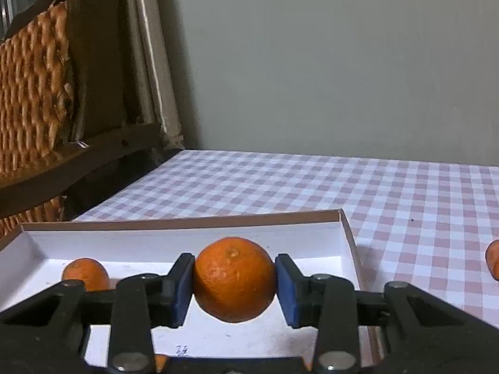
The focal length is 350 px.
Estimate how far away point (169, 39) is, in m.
0.655
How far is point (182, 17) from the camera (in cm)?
61.9
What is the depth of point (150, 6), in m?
0.594
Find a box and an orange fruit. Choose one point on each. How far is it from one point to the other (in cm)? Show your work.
Box: at (27, 261), depth ≈ 32.6 cm
Orange fruit: at (234, 274), depth ≈ 12.2 cm
Difference across the image ≈ 23.2 cm
Depth difference = 32.6 − 12.2 = 20.4 cm
Total distance = √(difference across the image² + depth difference²) = √(23.2² + 20.4²) = 30.9 cm
